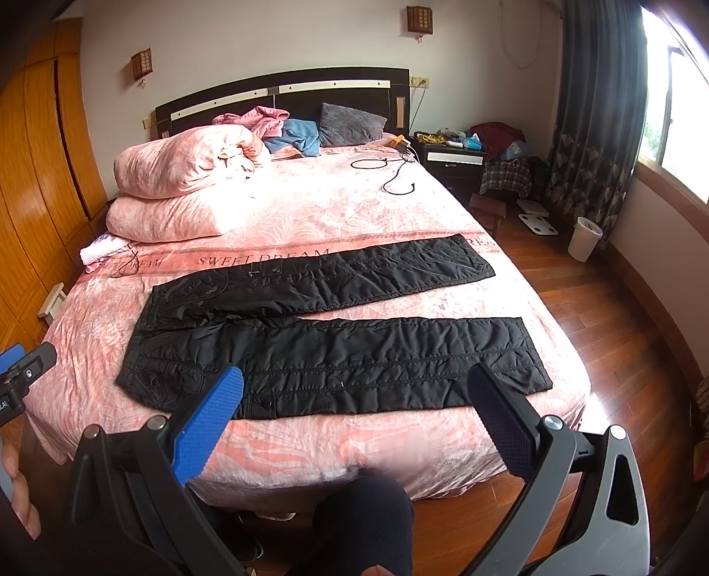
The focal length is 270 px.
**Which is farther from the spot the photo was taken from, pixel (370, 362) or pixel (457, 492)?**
pixel (457, 492)

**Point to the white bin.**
(584, 236)

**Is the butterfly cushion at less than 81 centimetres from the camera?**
butterfly cushion not found

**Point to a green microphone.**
can't see any green microphone

